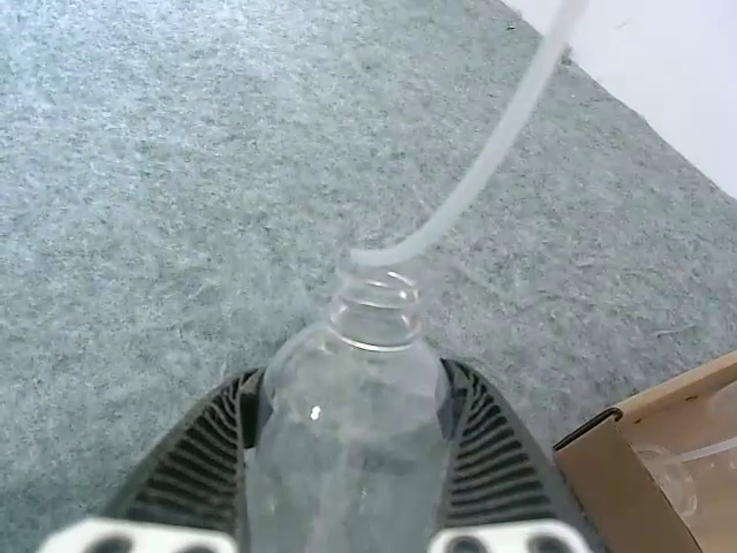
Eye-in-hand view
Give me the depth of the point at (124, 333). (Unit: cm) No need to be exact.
Approximately 23cm
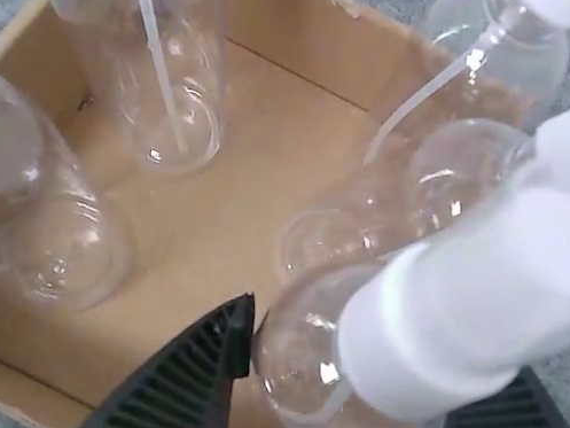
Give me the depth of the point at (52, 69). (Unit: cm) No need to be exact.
Approximately 23cm
